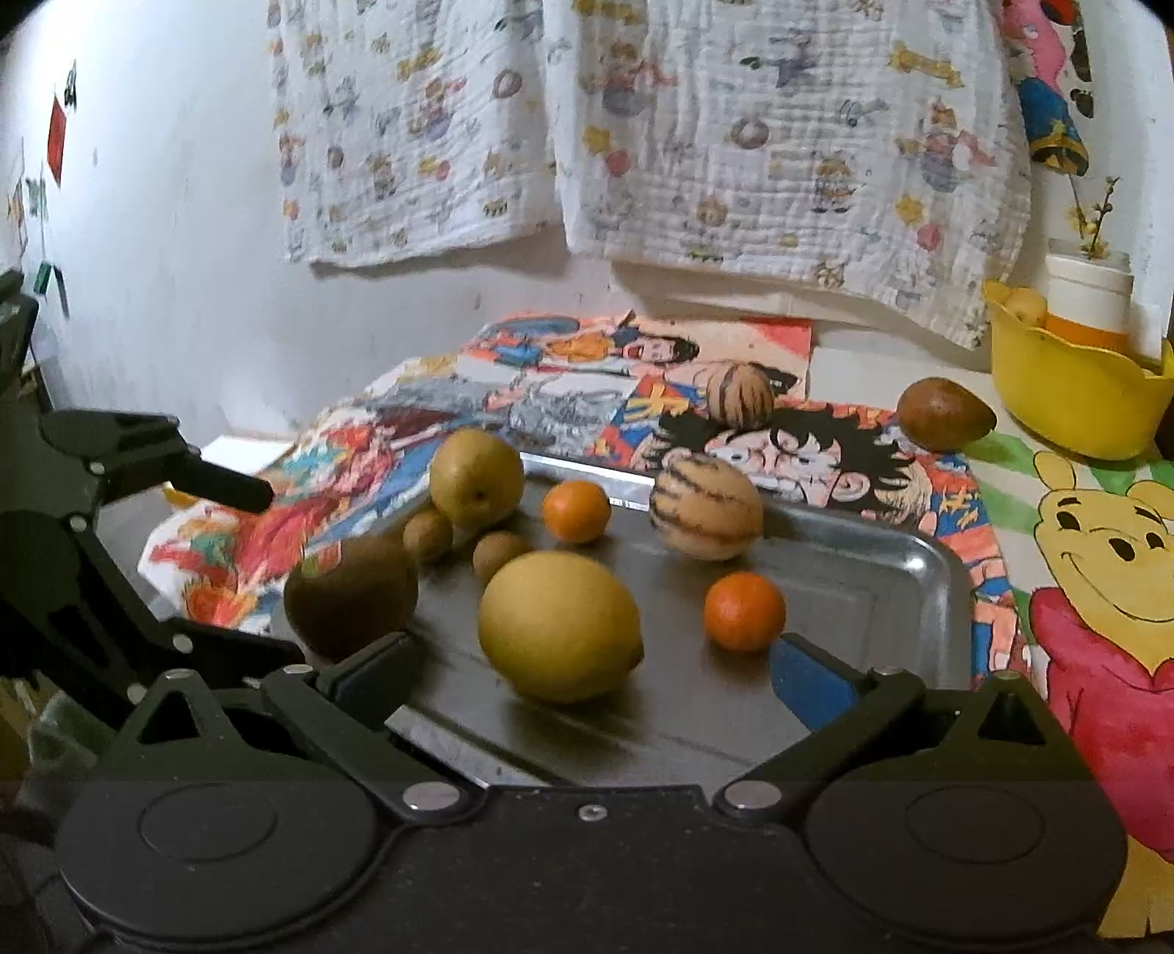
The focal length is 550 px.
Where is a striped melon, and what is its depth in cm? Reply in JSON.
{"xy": [703, 505], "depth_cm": 24.2}
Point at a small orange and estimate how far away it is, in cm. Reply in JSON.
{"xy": [743, 604], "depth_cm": 20.7}
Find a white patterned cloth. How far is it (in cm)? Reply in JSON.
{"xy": [845, 147], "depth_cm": 38.4}
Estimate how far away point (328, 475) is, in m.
0.383
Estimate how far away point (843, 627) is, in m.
0.221
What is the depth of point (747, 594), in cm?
20.8
